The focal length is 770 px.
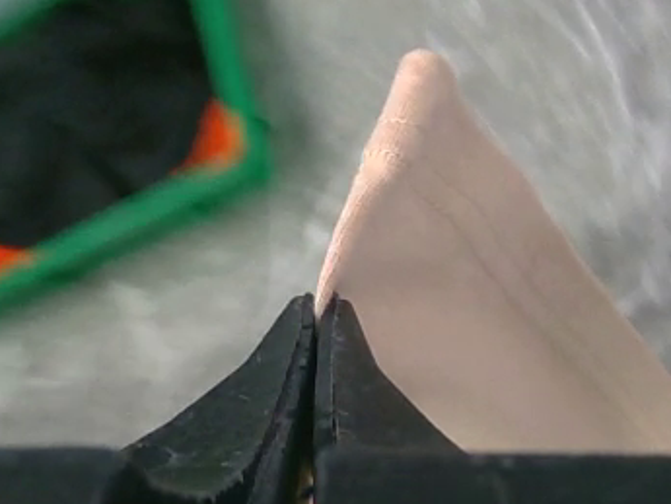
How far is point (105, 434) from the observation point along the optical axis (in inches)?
20.47

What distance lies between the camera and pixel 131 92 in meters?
0.541

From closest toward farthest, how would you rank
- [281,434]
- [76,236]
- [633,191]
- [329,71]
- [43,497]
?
[43,497], [281,434], [633,191], [76,236], [329,71]

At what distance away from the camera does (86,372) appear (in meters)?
0.541

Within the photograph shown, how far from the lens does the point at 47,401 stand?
0.548 metres

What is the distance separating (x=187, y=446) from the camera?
0.257ft

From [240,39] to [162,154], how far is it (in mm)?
112

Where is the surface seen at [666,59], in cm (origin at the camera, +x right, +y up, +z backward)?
(19.3, 11.2, -43.6)

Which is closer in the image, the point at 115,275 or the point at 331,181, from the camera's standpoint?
the point at 331,181

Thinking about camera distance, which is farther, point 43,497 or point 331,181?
point 331,181

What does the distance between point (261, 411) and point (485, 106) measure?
1.355 feet

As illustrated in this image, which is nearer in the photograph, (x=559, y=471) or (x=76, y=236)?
(x=559, y=471)

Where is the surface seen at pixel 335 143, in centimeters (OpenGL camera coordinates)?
(0.0, 7.3, -51.1)

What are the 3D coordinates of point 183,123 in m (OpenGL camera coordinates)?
(-0.106, 0.090, -0.532)

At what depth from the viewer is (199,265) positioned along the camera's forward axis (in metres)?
0.528

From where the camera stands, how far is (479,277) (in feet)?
0.929

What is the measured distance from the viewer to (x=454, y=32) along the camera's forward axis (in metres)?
0.499

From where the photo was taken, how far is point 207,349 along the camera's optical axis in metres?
0.506

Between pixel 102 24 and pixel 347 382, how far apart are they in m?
0.535

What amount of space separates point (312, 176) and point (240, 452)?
44.1 cm

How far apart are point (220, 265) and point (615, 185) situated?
0.258m

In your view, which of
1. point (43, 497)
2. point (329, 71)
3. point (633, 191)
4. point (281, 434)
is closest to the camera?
point (43, 497)

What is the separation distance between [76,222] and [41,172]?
1.64 inches
